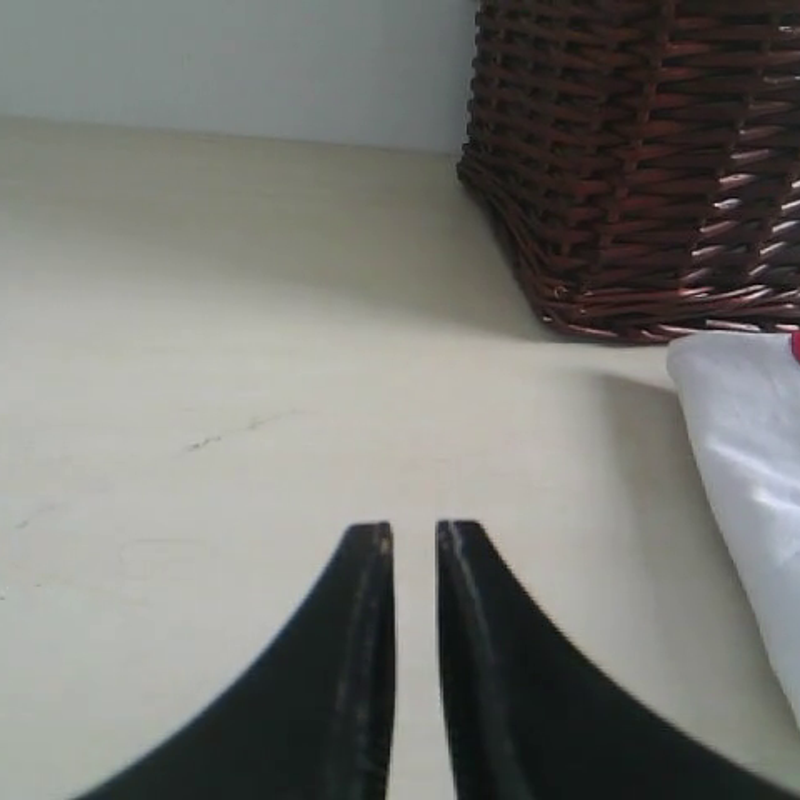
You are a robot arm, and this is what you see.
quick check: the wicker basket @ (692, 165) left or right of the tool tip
right
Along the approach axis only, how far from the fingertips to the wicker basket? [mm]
320 mm
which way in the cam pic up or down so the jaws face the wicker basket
up
